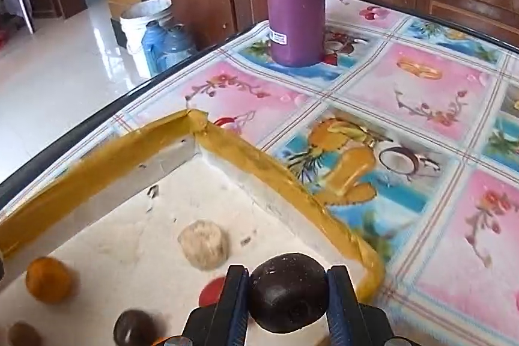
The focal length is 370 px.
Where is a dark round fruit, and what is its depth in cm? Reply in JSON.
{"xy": [290, 285], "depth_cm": 11.2}
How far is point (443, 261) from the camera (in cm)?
22.4
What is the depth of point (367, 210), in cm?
25.7
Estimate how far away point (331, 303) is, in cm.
10.8
